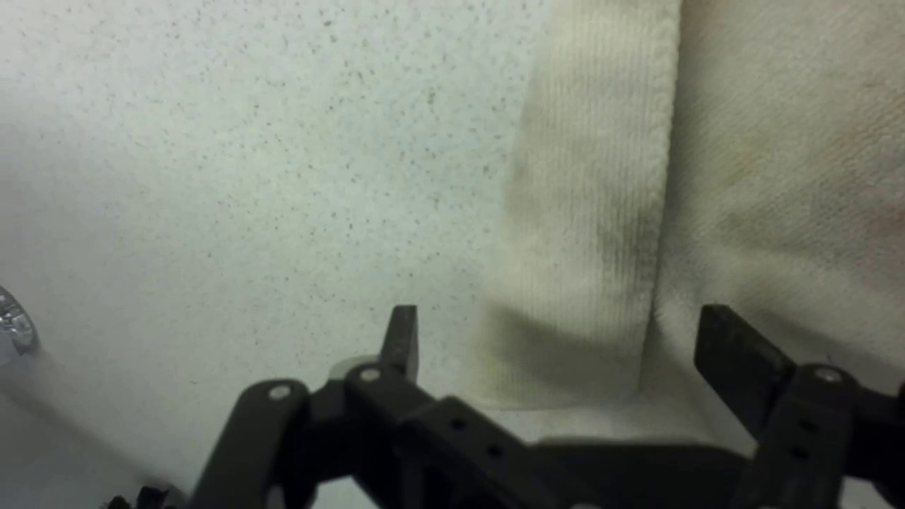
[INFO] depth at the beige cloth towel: 15.9 cm
